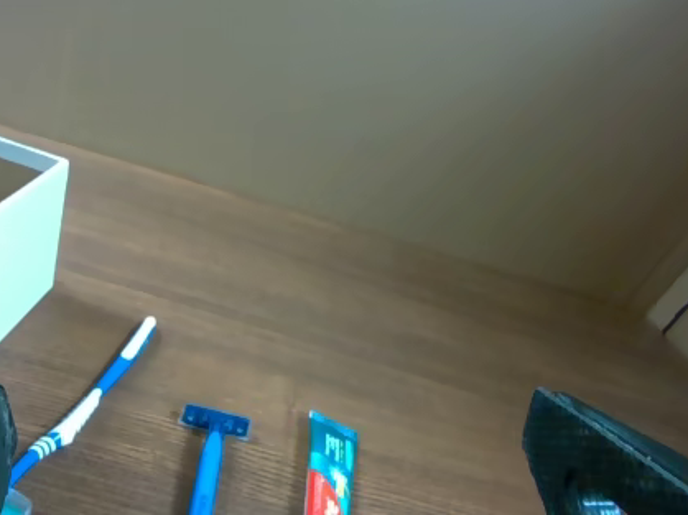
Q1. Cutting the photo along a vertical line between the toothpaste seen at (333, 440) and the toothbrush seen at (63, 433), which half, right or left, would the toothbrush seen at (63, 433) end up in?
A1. left

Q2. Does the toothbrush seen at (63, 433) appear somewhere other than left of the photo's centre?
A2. no

